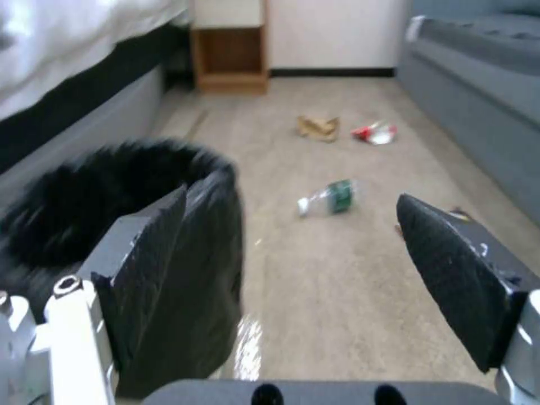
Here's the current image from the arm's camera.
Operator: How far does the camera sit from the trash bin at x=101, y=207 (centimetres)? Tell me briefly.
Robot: 42.7 cm, roughly.
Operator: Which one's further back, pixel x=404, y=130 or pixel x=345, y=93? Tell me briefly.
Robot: I think pixel x=345, y=93.
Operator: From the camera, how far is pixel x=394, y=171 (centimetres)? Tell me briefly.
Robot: It's 94.4 cm away.
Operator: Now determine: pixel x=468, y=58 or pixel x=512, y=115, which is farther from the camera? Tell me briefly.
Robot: Probably pixel x=468, y=58.
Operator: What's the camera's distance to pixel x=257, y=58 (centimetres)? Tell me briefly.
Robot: Pixel x=257, y=58 sits about 167.5 cm away.
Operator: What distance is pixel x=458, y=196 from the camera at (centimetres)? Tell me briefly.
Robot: It's 83.2 cm away.
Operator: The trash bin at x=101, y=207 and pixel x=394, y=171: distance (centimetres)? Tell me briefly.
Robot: Approximately 87.0 cm.
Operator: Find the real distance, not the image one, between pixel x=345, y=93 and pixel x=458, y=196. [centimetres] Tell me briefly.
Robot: Approximately 87.7 cm.
